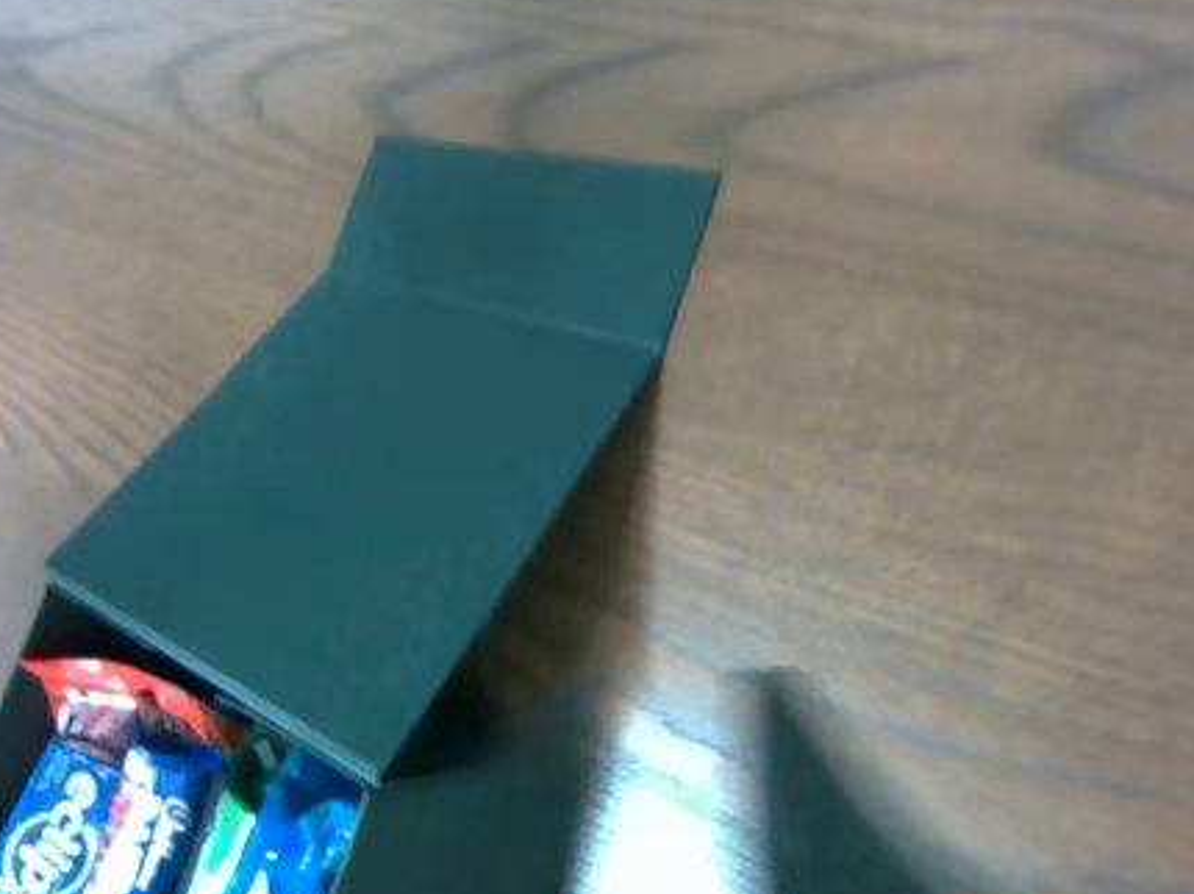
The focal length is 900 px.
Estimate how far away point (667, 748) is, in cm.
31.7
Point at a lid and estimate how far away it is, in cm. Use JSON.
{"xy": [306, 551], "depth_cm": 33.7}
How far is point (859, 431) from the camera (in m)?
0.32
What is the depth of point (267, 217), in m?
0.49
